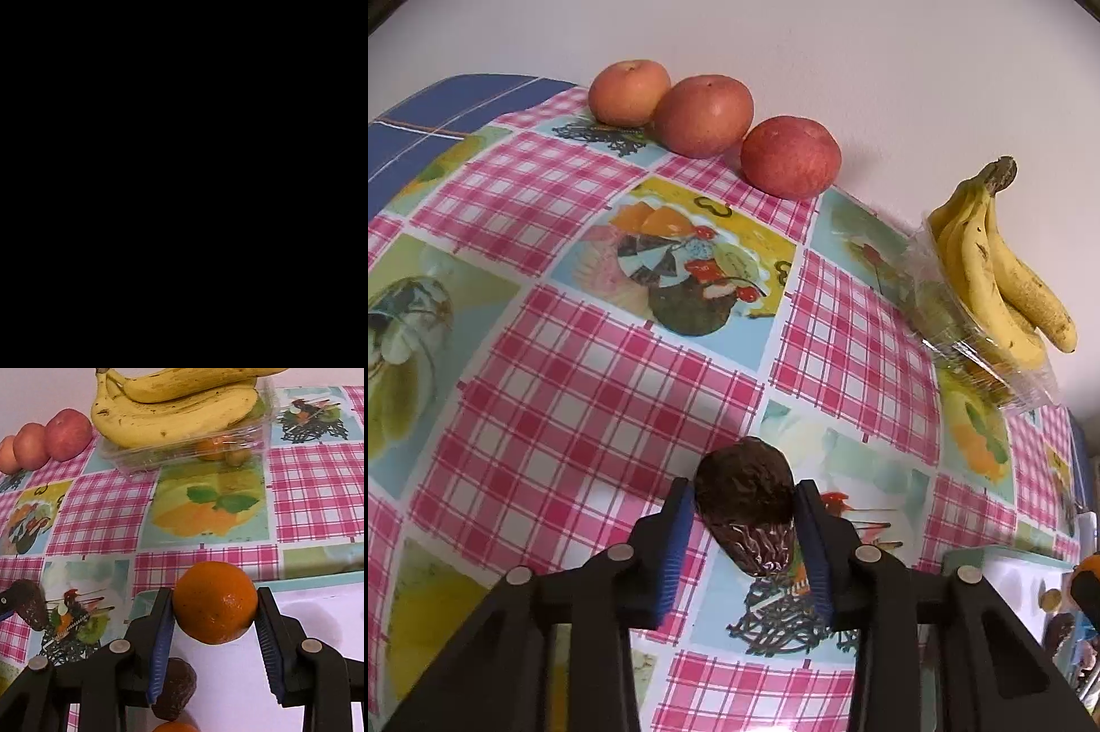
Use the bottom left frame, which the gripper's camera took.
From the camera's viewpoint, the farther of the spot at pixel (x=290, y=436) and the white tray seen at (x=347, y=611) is the spot at pixel (x=290, y=436).
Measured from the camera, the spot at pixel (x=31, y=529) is 32 cm away.
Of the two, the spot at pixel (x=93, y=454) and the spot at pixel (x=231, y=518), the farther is the spot at pixel (x=93, y=454).
